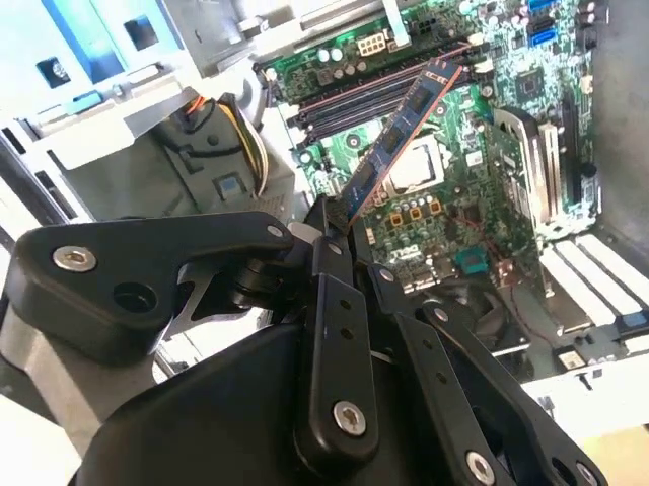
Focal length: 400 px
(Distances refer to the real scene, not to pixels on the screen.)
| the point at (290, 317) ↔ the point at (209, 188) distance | 0.296 metres |
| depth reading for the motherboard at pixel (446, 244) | 0.394 metres |
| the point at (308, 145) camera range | 0.339 metres |
